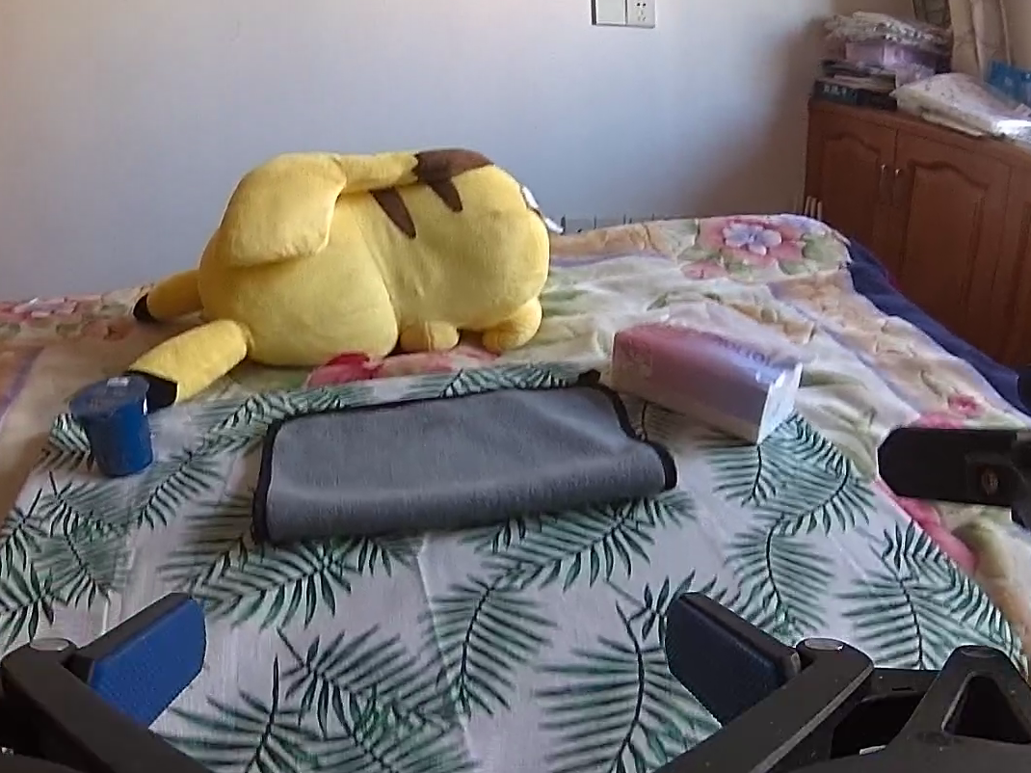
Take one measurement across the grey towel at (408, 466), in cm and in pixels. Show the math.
Physical size: about 28.0 cm
Endpoints: (258, 485), (639, 439)
Apparent size = sqrt((639 - 258)^2 + (485 - 439)^2) = 384 px
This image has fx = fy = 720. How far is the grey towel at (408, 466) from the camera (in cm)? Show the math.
Depth = focal length * physical size / apparent size = 720 * 28.0 / 384 = 52.5 cm
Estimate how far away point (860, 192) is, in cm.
153.1
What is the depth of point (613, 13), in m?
1.506
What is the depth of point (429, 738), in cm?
32.5
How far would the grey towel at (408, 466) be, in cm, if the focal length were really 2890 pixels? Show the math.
Depth = focal length * physical size / apparent size = 2890 * 28.0 / 384 = 210.7 cm
